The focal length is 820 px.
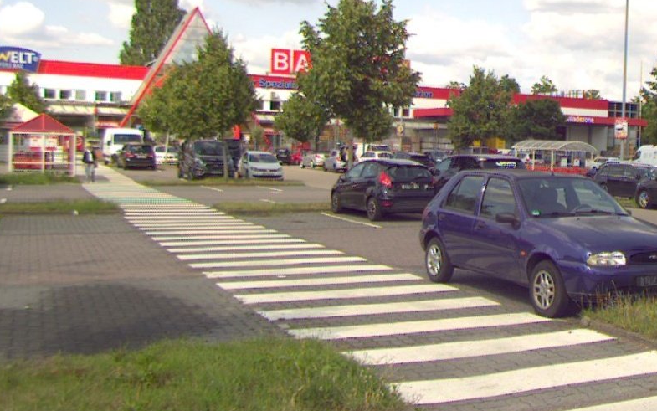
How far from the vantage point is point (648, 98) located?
28.4m

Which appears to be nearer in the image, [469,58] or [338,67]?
[338,67]

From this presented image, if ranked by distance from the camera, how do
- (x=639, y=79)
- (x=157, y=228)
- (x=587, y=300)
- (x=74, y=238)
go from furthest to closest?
(x=639, y=79), (x=157, y=228), (x=74, y=238), (x=587, y=300)

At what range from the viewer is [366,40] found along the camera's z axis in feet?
76.1

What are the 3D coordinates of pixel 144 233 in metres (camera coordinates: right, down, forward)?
(-3.08, 0.46, 15.37)

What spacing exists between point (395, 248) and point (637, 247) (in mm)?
5952

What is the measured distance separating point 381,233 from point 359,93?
30.5ft

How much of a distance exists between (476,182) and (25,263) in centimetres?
575

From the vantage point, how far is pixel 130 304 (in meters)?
8.51

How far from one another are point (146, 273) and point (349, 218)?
867cm

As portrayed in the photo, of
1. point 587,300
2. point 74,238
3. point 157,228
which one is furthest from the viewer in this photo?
point 157,228

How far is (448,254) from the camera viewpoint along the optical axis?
9786mm

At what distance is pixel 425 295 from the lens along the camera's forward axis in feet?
28.8

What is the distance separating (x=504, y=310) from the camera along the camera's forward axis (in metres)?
7.82

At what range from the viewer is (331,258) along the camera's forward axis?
11681 millimetres

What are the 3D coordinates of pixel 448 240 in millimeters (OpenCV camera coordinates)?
(1393, 401, 9552)

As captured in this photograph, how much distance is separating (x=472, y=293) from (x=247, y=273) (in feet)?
10.1

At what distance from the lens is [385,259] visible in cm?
1183

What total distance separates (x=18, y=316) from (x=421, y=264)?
4.97 metres

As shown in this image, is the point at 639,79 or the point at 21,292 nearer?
the point at 21,292

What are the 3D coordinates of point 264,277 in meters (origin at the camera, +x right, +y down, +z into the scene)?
(-0.70, 0.80, 10.10)

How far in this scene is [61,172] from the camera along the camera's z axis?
1537 inches

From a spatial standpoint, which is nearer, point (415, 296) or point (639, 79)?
point (415, 296)
